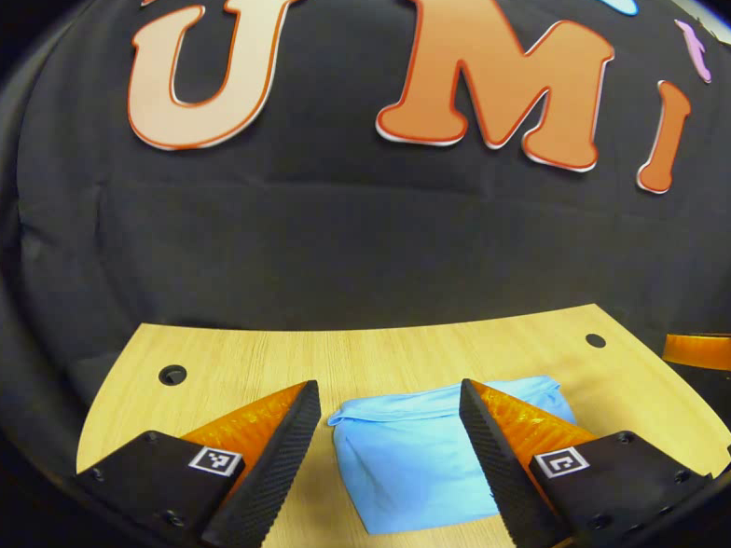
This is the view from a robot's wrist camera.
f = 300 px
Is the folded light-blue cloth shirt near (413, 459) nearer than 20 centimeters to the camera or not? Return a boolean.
False
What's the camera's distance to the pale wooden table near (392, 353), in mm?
About 518 millimeters.
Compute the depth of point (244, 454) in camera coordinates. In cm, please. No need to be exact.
Its depth is about 8 centimeters.
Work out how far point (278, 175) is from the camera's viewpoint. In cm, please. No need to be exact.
Point (278, 175) sits about 40 centimeters away.
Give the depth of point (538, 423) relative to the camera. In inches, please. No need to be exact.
Depth: 4 inches.
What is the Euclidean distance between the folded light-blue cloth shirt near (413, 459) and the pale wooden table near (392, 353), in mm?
~235 millimeters
